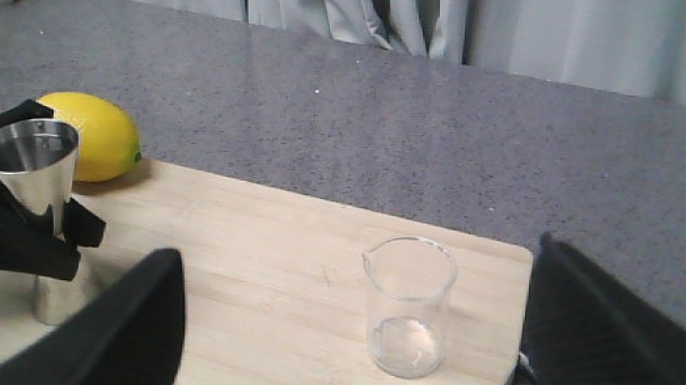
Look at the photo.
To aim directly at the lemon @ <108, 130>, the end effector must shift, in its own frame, down.
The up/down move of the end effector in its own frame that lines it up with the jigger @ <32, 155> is 7.1 cm down.
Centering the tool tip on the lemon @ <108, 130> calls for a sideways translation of 18.1 cm to the left.
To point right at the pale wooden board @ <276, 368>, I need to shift 4.7 cm to the left and 17.8 cm down.
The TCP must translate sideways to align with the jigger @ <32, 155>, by 17.8 cm to the left.
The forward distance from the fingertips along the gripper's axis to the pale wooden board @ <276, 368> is 17.9 cm.
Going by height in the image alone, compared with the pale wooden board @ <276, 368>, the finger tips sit higher.
